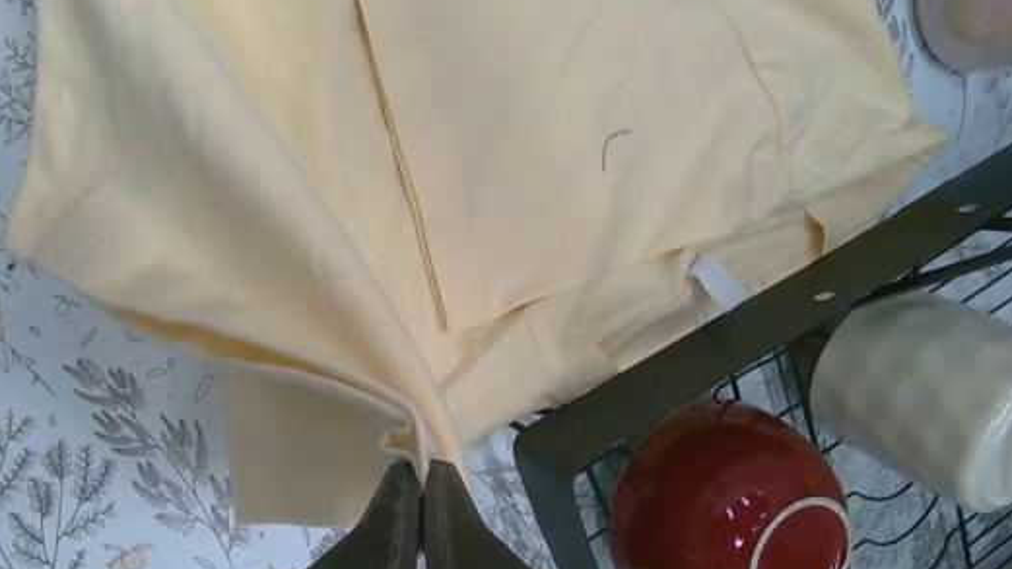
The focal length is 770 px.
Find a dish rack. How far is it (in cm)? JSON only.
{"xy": [597, 439], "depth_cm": 30.8}
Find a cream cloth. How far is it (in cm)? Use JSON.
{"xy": [412, 164], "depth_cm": 31.9}
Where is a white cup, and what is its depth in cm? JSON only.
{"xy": [929, 383], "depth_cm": 33.8}
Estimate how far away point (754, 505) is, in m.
0.33
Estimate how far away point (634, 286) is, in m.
0.37
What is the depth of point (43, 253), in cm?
22.1
